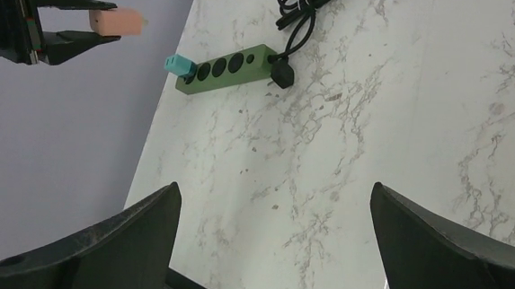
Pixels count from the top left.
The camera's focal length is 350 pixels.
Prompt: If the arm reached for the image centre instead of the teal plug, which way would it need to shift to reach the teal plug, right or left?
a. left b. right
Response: a

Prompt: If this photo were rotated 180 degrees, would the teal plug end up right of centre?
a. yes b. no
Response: a

